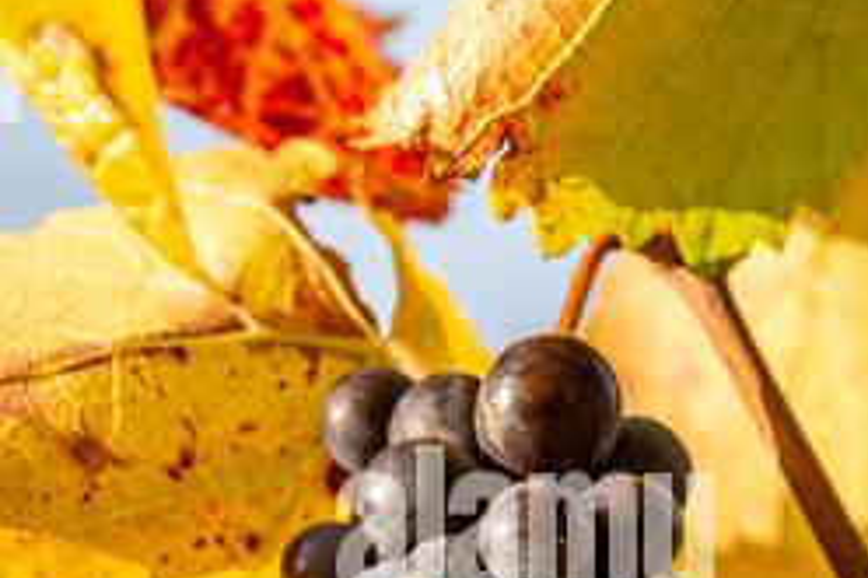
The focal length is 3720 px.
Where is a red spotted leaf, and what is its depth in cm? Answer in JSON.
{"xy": [267, 43], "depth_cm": 51.4}
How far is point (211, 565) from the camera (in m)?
0.436
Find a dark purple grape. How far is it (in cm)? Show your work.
Pixel: (547, 408)
Endpoints: (477, 429), (617, 387)
Size in the image = √((617 - 477)² + (429 - 387)²) = 146 px
Actual size ≈ 1.5 cm
Distance = focal length · actual size / size in the image = 3720 · 1.5 / 146 = 38.2 cm
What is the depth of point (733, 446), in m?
0.553
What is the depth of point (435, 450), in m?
0.392
